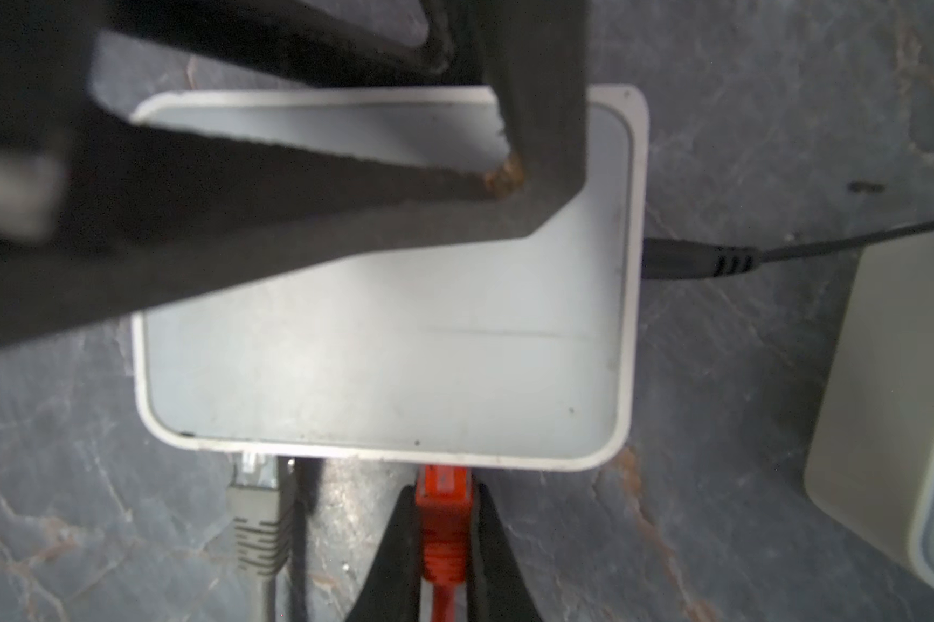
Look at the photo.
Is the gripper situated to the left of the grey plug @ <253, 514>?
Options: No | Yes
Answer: No
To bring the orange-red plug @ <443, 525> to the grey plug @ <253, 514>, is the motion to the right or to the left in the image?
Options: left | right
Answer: left
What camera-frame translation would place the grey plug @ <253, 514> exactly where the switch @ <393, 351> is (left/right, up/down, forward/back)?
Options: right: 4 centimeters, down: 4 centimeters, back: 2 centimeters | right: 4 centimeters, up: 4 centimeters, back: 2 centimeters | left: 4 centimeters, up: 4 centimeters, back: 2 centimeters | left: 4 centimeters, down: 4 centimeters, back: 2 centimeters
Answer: right: 4 centimeters, up: 4 centimeters, back: 2 centimeters
